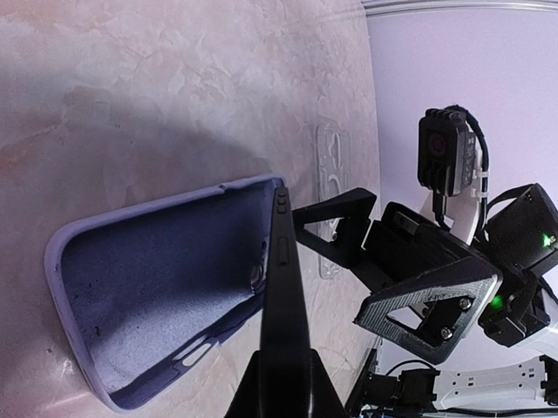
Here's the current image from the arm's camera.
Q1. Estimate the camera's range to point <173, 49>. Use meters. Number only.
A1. 0.12

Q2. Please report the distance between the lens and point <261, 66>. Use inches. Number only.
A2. 8

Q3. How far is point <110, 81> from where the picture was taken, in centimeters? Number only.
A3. 10

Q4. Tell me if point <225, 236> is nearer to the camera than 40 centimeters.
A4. yep

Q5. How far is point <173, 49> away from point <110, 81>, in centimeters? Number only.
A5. 4

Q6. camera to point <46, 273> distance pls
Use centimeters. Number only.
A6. 8

